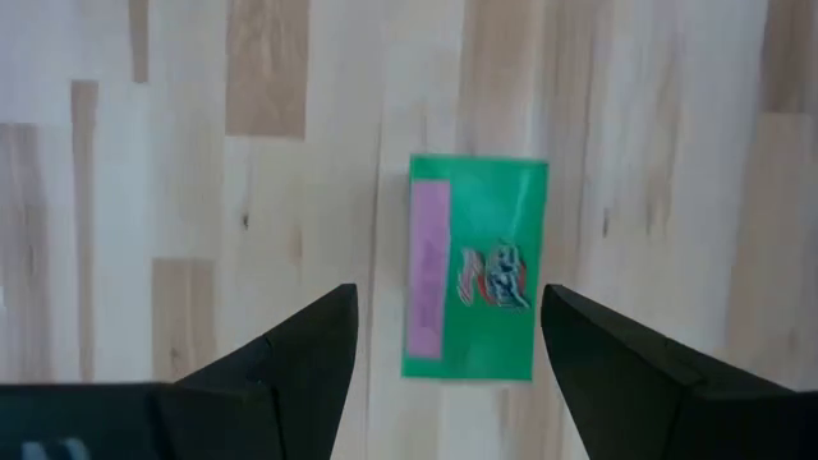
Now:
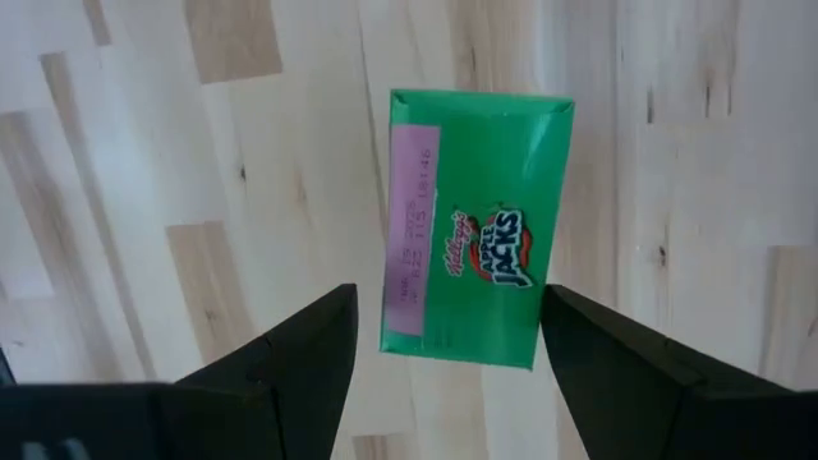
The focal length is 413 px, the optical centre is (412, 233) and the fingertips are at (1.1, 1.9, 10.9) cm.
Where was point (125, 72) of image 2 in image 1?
[154, 110]
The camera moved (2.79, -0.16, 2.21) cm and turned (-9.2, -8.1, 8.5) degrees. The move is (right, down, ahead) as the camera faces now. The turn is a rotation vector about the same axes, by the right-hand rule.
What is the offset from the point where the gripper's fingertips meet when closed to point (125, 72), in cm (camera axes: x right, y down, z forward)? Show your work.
In image 1: (154, 110)
Lens distortion: small
Corrected for the turn = (154, 110) rotated by (9.2, 8.1, -8.5) degrees = (199, 82)
Shift in x = 199 − 125 = 74 px
Pixels from centre = 199 − 412 = -213 px
Depth = (focal length × move right − pixels from centre × move ahead) ÷ shift = (413 × 2.79 − (-213) × 2.21) ÷ 74 = (1152.27 − (-470.73)) ÷ 74 = 1623 ÷ 74 = 21.9 cm
Right of the camera ≈ -15.4 cm
Down from the camera ≈ -8.7 cm
Offset = (right, down, depth) − fingertips = (-15.4, -8.7, 21.9) − (1.1, 1.9, 10.9) = (-16.5, -10.6, 11.0) cm
Between the fingers? no
